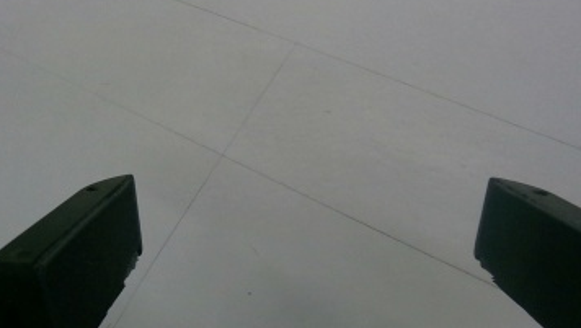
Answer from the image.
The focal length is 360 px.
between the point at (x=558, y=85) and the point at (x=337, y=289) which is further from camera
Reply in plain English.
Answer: From the camera's viewpoint, the farther of the point at (x=558, y=85) and the point at (x=337, y=289) is the point at (x=558, y=85).
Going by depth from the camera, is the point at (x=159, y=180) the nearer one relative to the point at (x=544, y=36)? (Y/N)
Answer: Y.
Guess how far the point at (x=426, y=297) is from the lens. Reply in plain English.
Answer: The point at (x=426, y=297) is at a depth of 17.3 cm.
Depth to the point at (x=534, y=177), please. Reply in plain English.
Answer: Measured from the camera, the point at (x=534, y=177) is 19.8 cm away.
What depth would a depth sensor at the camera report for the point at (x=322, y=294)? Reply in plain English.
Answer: The photo places the point at (x=322, y=294) at a depth of 17.4 cm.
